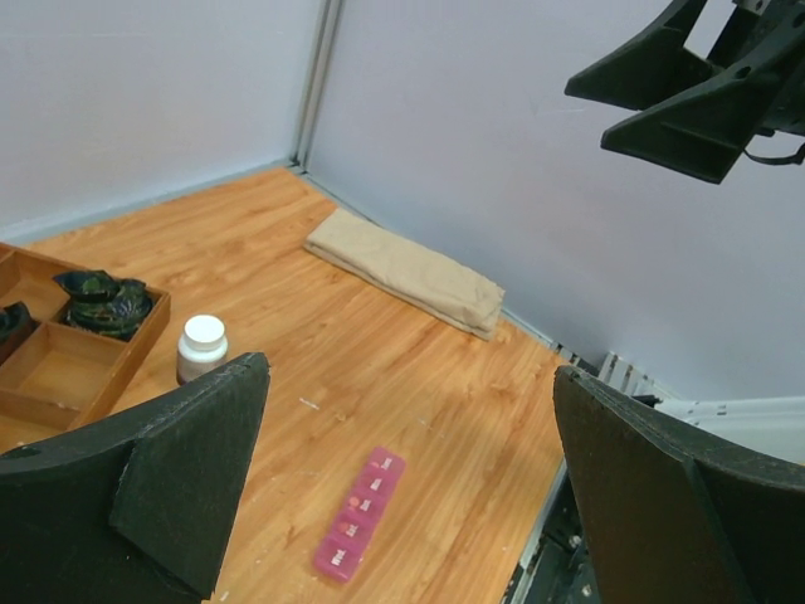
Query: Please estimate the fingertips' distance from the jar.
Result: Approx. 407 millimeters
